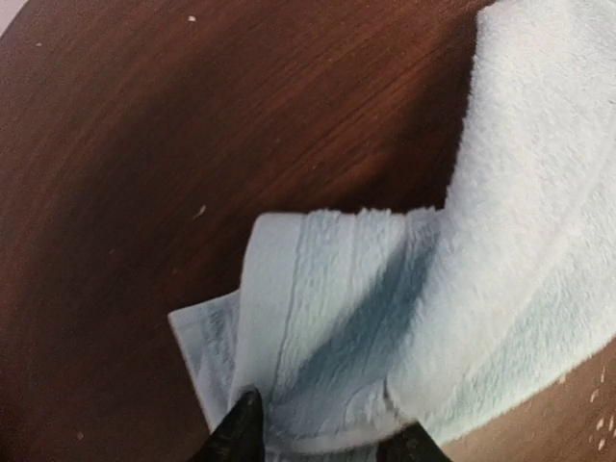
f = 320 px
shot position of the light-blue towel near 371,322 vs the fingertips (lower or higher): higher
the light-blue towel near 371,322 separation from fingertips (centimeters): 3.3
